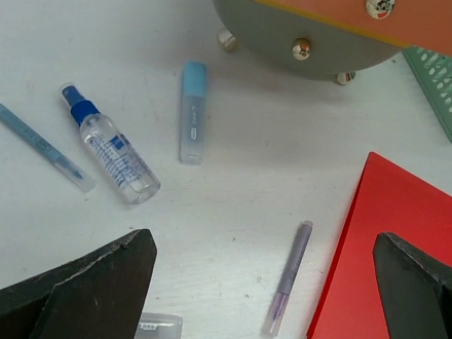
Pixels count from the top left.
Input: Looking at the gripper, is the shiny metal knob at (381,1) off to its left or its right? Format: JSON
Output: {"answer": "right"}
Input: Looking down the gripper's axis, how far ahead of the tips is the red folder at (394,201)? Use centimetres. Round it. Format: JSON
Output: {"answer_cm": 21}
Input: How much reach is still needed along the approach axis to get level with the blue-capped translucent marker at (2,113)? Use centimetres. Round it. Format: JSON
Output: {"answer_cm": 20}
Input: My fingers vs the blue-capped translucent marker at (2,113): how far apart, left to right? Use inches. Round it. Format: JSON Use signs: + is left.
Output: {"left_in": 10}
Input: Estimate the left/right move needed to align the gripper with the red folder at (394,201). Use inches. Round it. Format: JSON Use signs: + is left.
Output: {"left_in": -6}
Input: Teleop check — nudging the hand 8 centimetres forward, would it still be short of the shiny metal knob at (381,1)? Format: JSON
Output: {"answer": true}
